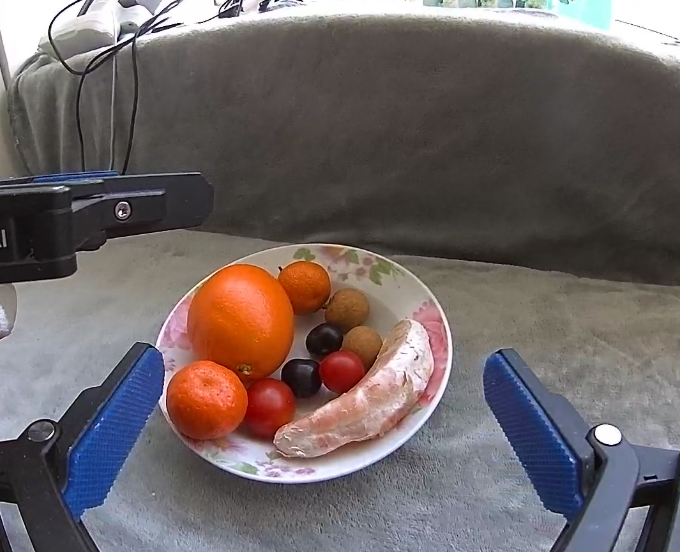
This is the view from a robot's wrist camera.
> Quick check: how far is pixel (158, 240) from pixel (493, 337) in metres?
My estimate is 0.317 m.
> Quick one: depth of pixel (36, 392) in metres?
That's 0.227 m.
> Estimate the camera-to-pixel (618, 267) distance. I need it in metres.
Close to 0.296 m.
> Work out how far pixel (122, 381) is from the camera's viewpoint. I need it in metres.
0.087 m.
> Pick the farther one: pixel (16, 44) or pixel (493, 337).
Looks like pixel (16, 44).
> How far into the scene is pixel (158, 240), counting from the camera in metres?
Around 0.364 m.
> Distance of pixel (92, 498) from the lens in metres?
Its depth is about 0.063 m.
